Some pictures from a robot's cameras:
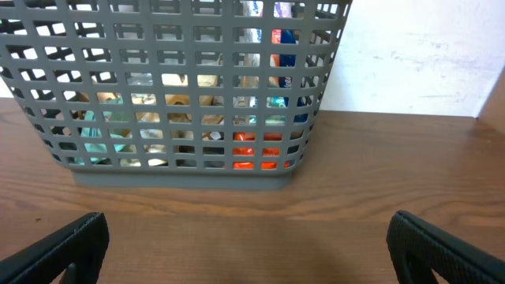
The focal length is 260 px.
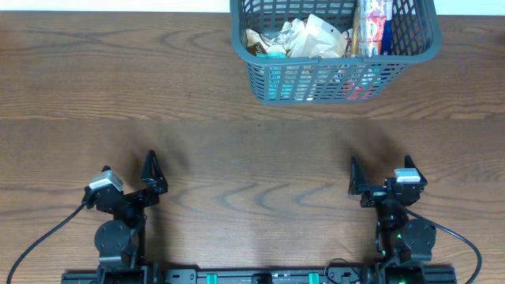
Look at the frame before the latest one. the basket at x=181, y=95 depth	28cm.
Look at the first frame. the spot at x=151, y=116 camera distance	29cm.
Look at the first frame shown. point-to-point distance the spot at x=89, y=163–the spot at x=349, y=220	34cm.
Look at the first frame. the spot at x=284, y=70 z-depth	26cm.
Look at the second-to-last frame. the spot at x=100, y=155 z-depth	32cm.
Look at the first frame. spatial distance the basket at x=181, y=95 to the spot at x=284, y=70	11cm.
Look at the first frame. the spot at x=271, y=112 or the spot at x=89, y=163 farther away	The spot at x=89, y=163.
